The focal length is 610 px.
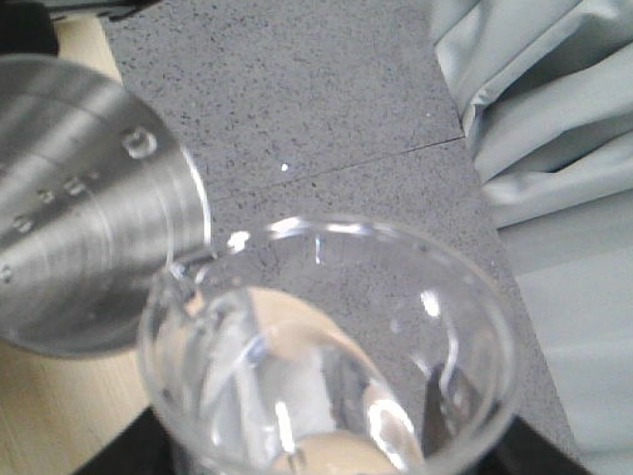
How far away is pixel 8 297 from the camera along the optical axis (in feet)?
0.377

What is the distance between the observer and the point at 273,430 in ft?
0.330

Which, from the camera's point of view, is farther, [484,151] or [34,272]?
[484,151]

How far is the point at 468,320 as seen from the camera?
17.1cm

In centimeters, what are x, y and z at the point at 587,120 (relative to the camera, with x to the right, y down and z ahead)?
(19.8, -8.5, 45.0)

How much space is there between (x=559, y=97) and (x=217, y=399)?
0.435 meters

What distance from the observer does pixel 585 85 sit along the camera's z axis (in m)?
0.450

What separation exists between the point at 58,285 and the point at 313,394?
52 mm

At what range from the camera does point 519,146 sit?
0.495 metres

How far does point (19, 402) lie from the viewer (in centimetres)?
21.3

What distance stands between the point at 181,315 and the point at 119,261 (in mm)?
18

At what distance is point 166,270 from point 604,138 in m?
0.453

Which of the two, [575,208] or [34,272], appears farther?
[575,208]

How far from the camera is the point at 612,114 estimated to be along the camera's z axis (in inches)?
17.37

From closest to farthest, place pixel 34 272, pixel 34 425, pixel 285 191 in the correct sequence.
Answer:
1. pixel 34 272
2. pixel 34 425
3. pixel 285 191

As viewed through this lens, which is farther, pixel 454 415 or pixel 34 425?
pixel 34 425

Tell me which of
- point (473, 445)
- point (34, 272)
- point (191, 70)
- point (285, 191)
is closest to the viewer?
point (473, 445)

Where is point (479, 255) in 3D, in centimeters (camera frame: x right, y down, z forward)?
(13.3, 1.4, 49.9)

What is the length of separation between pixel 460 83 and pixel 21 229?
1.525 ft

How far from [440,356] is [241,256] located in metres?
0.069

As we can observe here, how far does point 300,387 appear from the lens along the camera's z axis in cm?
10.5

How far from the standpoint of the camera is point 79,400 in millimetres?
227

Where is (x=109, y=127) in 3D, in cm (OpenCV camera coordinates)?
(-3.5, -1.9, 10.6)
